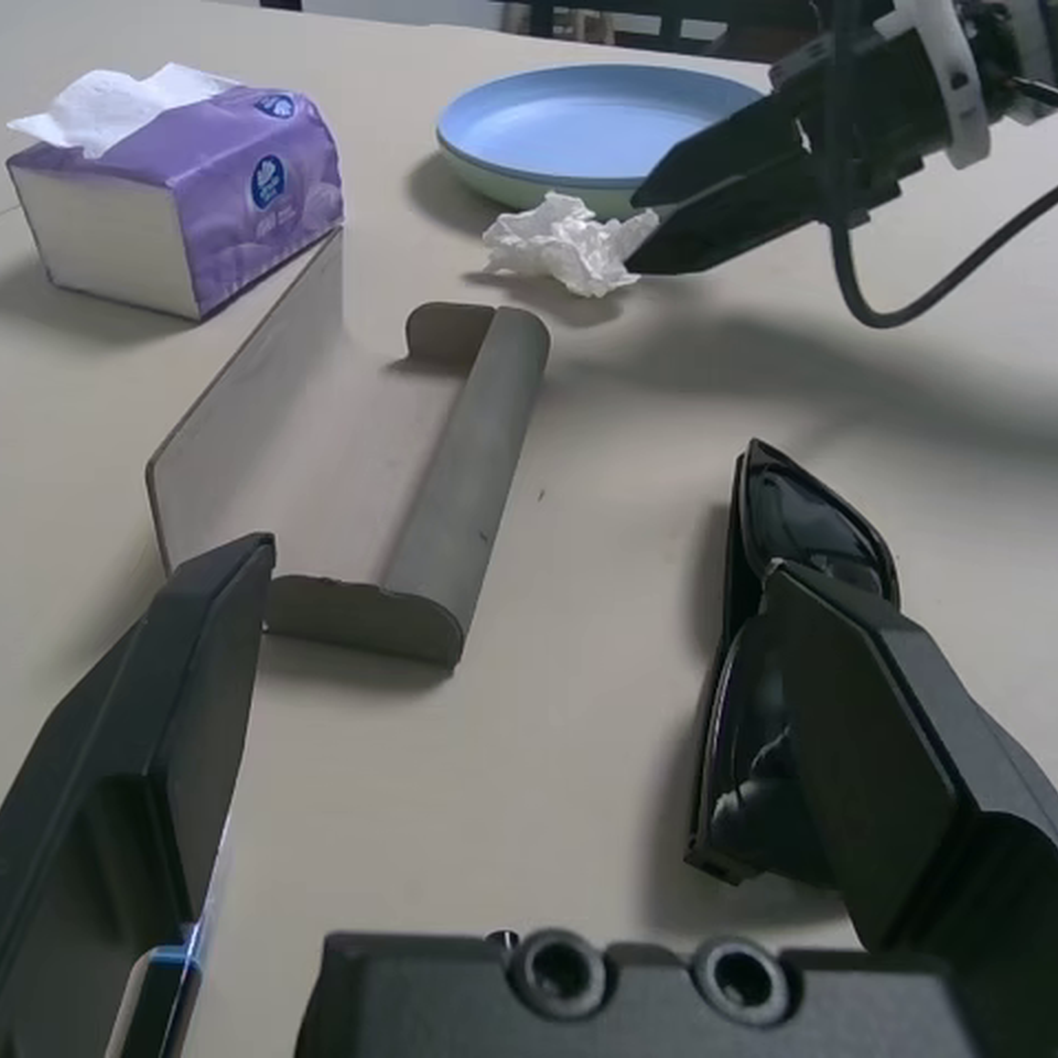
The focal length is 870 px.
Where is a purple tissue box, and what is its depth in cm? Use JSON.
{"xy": [223, 186], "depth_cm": 37.1}
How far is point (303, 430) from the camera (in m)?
0.319
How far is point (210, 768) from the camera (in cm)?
9.5
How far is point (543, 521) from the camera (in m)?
0.287
